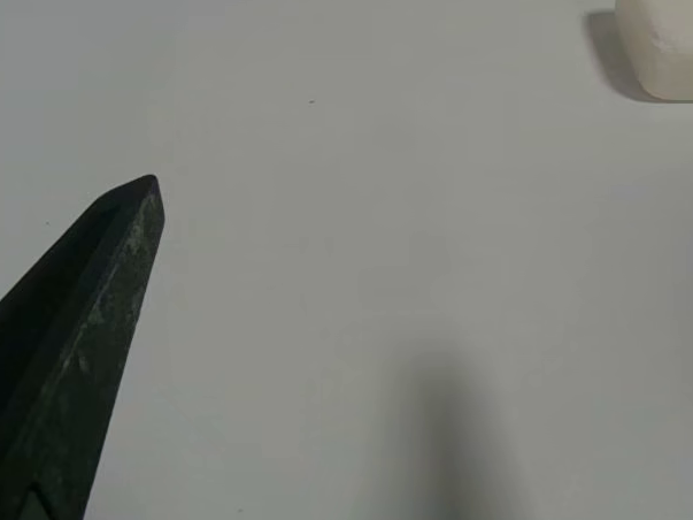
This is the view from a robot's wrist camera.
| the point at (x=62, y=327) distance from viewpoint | 0.086 meters. |
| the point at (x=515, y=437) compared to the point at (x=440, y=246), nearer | The point at (x=515, y=437). |
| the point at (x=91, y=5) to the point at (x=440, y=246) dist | 0.208 meters. |
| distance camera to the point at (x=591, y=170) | 0.247 meters. |
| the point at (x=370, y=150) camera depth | 0.260 meters. |
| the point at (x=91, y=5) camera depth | 0.330 meters. |
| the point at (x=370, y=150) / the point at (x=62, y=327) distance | 0.185 meters. |
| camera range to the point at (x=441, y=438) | 0.190 meters. |
